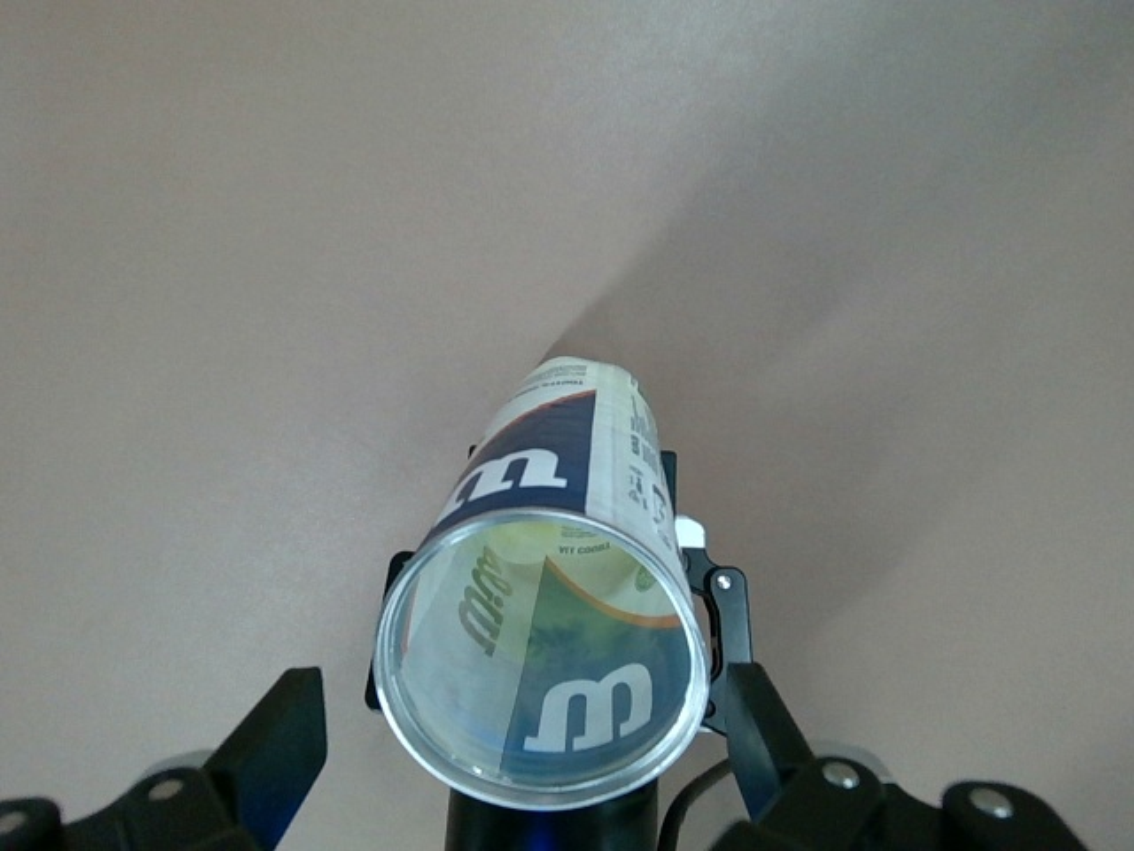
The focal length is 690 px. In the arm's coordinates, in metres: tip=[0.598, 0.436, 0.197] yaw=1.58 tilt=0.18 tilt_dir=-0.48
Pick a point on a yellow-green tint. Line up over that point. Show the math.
Yellow-green tint: pixel (505, 585)
Going straight down, the gripper lands at: (526, 678)
Offset right in the image ≈ -0.008 m
Offset up in the image ≈ 0.014 m
Image right, in the arm's axes = (cos(yaw), sin(yaw)) = (cos(1.58), sin(1.58)) = (-0.009, 1.000)
Image up, in the arm's axes = (-sin(yaw), cos(yaw)) = (-1.000, -0.009)
Move = offset right * image right + offset up * image up = -0.008 * (-0.009, 1.000) + 0.014 * (-1.000, -0.009) = (-0.014, -0.008) m
Goal = tip + move = (0.598, 0.436) + (-0.014, -0.008) = (0.584, 0.428) m
Distance to move = sqrt((-0.014)^2 + (-0.008)^2) = 0.016 m
Already lined up (within 0.02 m)? 0.016 < 0.02, so yes
